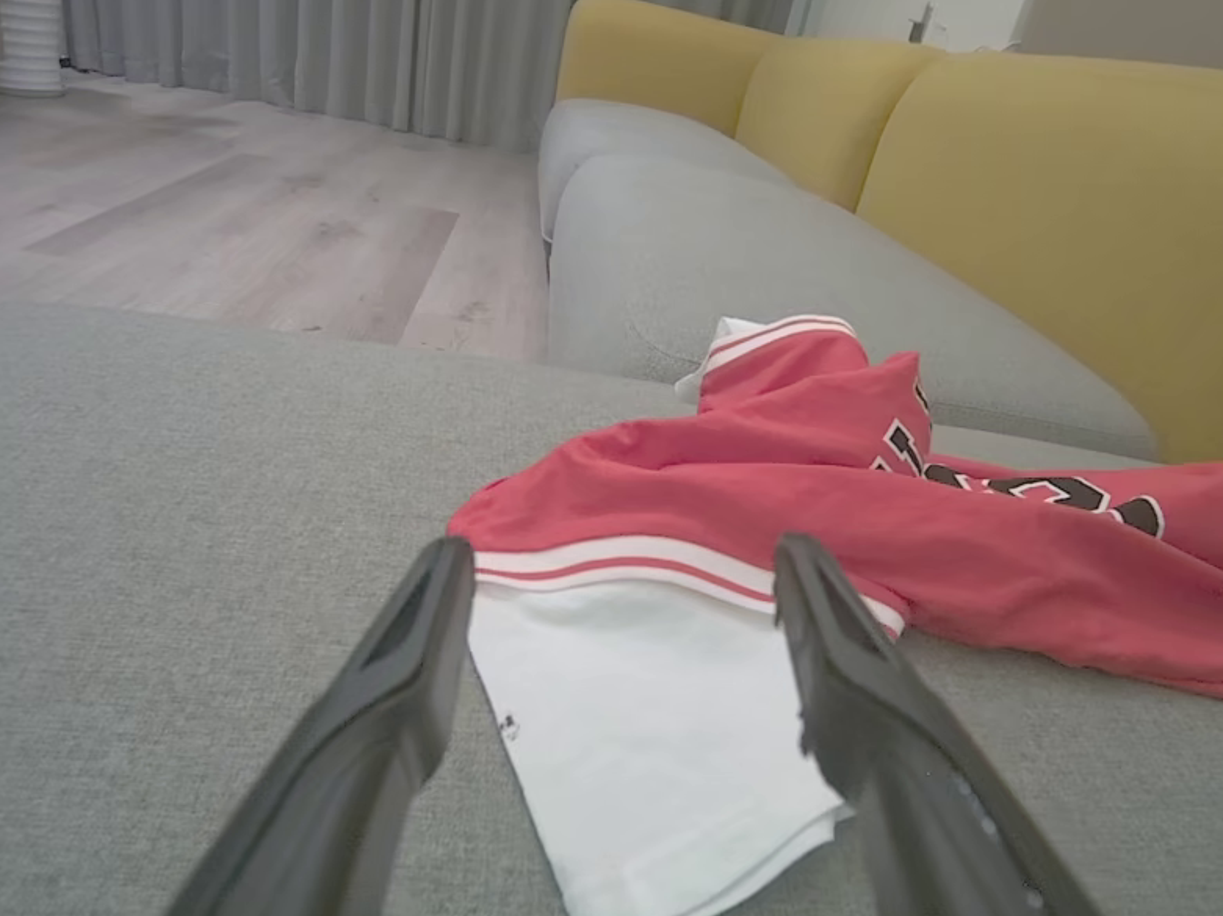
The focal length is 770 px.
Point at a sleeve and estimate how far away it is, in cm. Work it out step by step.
Location: (634, 713)
Opposite edges: (603, 583), (725, 912)
Span in the image = sqrt((725 - 603)^2 + (912 - 583)^2) = 351 px
Actual span: about 10.1 cm
Depth = focal length * actual span / span in the image = 770 * 10.1 / 351 = 22.2 cm
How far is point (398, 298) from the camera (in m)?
1.554
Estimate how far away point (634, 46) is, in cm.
250.8
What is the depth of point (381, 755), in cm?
7.3
